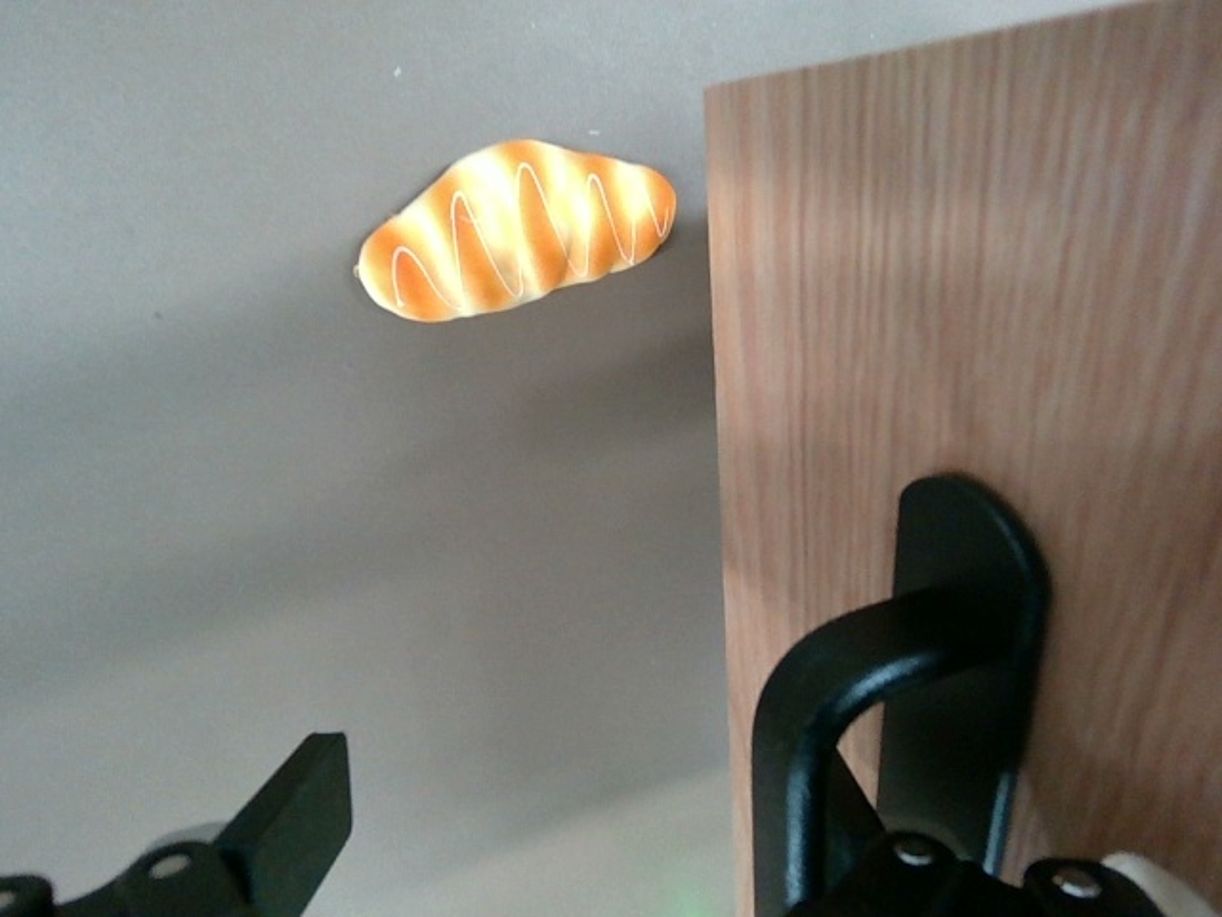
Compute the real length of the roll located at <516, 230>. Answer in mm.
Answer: 133 mm
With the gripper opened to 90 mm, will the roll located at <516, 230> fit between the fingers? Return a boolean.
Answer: true
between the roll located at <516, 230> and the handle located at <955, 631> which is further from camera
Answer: the roll
